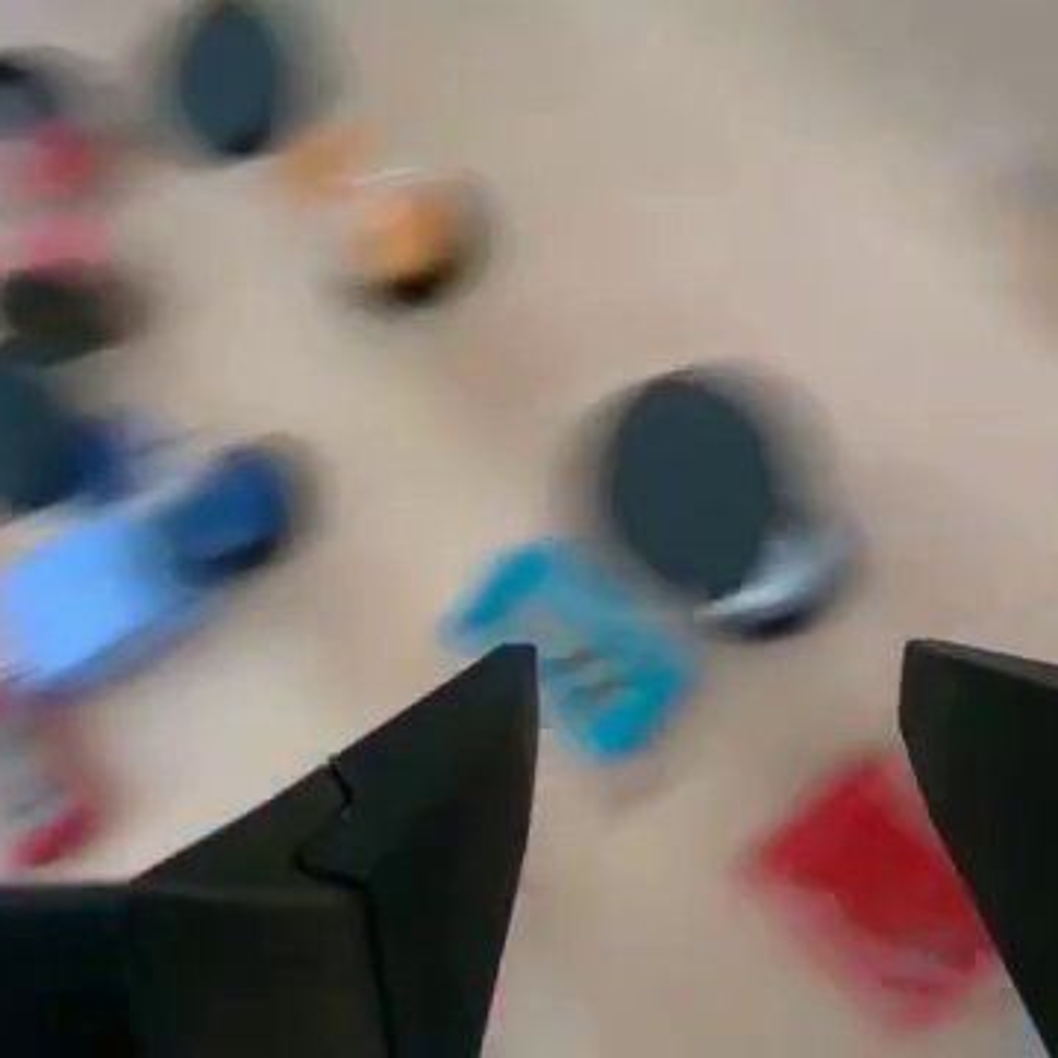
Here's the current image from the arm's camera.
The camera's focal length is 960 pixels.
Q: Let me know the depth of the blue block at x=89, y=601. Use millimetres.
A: 305 mm
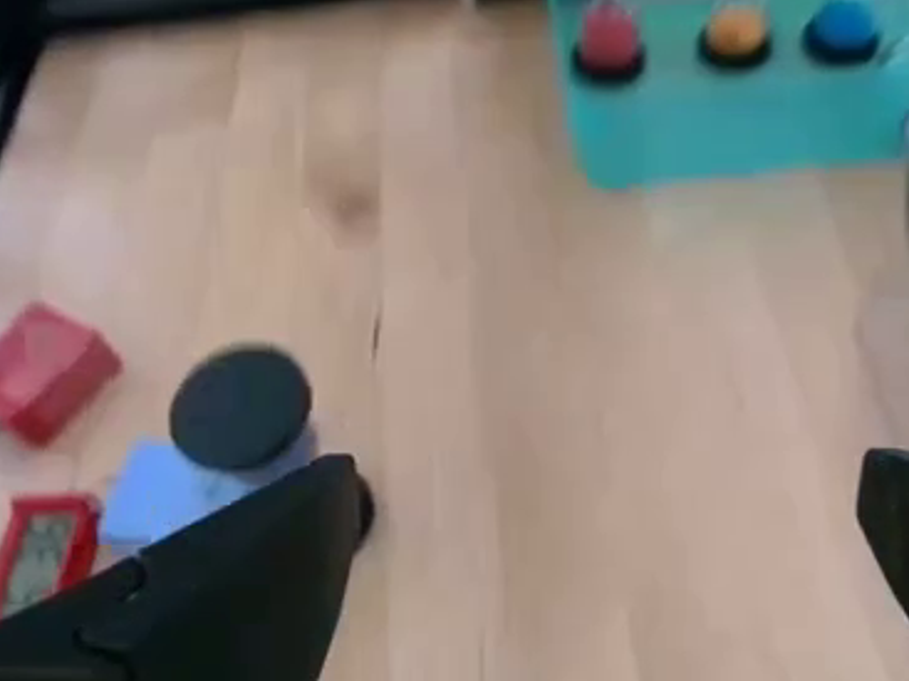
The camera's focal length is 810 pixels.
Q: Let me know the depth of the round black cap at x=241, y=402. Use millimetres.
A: 265 mm
